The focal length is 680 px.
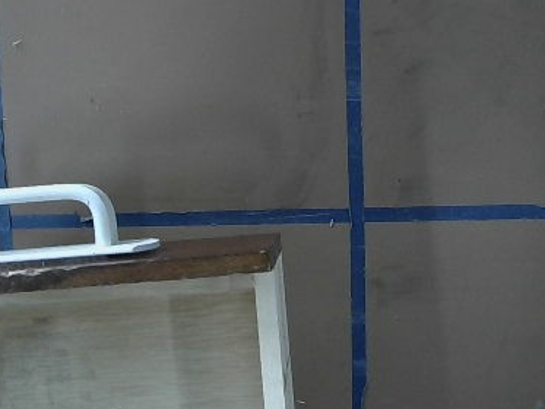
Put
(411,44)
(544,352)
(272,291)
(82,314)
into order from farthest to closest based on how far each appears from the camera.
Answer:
1. (544,352)
2. (411,44)
3. (82,314)
4. (272,291)

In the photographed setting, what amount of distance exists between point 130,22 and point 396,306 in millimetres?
256

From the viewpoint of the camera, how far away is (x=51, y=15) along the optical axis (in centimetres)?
43.9

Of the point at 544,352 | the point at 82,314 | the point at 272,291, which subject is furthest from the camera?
the point at 544,352

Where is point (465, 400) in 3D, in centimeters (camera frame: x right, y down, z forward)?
(13.0, 13.3, 46.4)

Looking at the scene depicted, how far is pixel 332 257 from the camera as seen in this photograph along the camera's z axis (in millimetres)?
453

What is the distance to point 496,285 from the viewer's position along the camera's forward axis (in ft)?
1.472

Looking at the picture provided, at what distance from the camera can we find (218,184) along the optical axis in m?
0.450

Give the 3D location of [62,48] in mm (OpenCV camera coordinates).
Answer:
(-138, -102, 442)

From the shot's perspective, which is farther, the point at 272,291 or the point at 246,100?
the point at 246,100

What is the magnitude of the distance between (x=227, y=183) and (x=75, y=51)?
132mm

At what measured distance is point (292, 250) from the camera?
0.454 metres

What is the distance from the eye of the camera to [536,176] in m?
0.434

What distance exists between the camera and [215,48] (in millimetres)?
435

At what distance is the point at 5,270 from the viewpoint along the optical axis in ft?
0.942

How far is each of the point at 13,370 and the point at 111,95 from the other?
7.22 inches

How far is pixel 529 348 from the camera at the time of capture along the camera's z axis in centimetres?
45.4

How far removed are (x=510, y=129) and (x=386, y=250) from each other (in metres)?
0.111

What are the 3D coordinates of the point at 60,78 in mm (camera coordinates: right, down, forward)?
(-140, -84, 446)

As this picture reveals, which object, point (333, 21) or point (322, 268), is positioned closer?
point (333, 21)

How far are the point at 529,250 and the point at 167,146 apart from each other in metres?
0.247

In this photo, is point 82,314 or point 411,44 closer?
point 82,314

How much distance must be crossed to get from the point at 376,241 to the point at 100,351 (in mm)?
191
